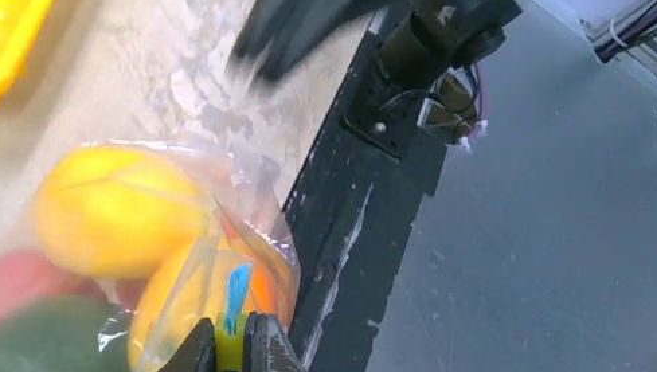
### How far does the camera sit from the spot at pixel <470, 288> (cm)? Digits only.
53.3

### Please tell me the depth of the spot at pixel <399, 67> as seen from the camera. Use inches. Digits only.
21.6

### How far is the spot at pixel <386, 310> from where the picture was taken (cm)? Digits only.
47.7

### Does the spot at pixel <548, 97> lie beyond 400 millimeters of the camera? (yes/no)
yes

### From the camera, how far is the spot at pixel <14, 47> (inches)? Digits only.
14.2

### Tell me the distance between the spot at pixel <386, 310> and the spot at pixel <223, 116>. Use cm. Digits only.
21.1

